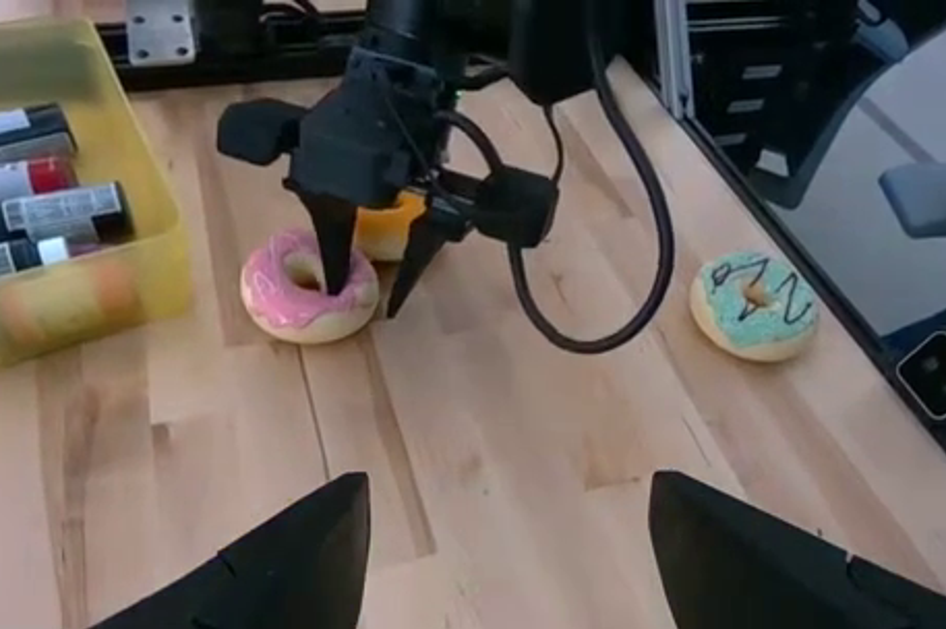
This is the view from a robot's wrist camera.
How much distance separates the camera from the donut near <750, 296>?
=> 42.5cm
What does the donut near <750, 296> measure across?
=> 7.7cm
